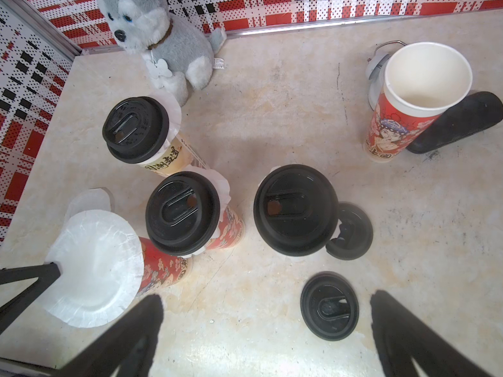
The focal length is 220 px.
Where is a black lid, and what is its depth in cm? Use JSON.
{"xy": [183, 209], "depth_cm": 23.8}
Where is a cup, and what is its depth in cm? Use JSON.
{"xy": [144, 140], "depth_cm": 27.4}
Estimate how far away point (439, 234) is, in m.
0.35
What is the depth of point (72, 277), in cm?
24.0
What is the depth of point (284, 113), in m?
0.47
